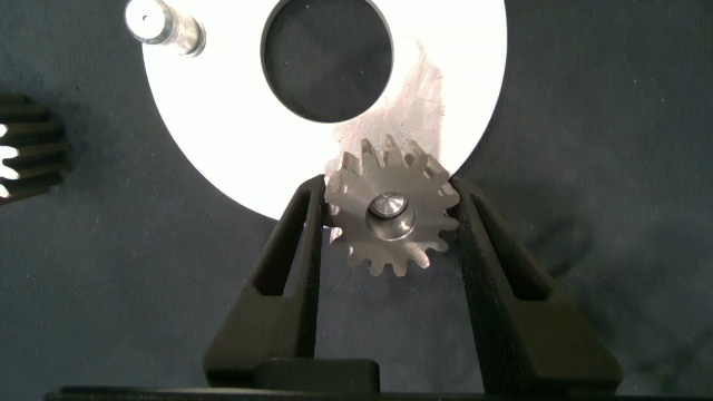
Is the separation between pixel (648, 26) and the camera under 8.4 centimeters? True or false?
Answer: false
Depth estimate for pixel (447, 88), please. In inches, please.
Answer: 5.5 inches from the camera.
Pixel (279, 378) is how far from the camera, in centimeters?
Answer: The camera is 6.1 centimeters from pixel (279, 378).
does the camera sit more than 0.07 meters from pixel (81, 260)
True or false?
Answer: true
